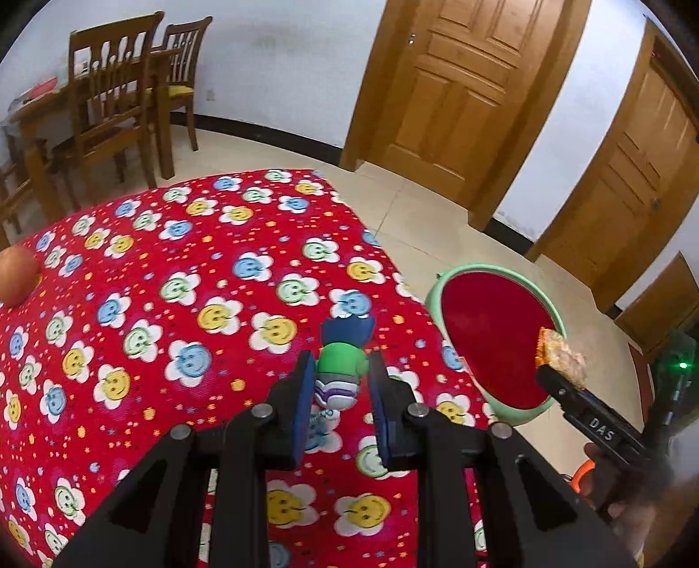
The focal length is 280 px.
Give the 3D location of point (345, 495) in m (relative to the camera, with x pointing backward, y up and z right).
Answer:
(-0.141, -0.139, -0.002)

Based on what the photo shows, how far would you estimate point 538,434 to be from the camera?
76.3 centimetres

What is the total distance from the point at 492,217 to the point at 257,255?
5.247 ft

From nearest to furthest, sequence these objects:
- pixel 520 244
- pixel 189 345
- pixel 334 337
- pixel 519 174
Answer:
pixel 334 337, pixel 189 345, pixel 519 174, pixel 520 244

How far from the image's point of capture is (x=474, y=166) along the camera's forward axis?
1.504 m

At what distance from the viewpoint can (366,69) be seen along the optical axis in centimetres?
114.1

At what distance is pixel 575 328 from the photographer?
1247 millimetres

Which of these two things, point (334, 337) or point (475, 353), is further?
point (475, 353)

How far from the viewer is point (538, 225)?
137.3 cm

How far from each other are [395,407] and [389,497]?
12.5cm

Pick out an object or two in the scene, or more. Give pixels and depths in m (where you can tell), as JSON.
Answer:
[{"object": "apple", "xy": [14, 276]}, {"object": "wooden door", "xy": [464, 82], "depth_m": 1.172}, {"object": "counter", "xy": [178, 270], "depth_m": 0.224}, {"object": "packet", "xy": [564, 357], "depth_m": 0.191}]

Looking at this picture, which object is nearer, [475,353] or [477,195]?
[475,353]

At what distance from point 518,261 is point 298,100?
1684mm

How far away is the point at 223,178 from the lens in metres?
0.335

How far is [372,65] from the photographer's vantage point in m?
1.115

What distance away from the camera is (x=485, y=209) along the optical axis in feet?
4.810

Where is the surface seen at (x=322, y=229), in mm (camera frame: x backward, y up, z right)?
(-310, 63, -30)

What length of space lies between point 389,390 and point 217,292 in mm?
187
